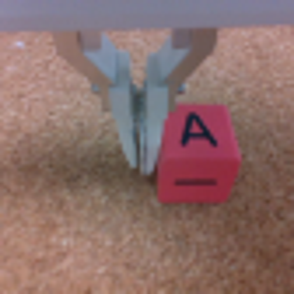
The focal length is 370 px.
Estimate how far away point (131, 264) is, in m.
0.162
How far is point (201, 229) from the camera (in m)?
0.174
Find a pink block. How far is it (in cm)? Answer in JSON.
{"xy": [201, 159], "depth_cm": 15.6}
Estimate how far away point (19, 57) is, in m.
0.260
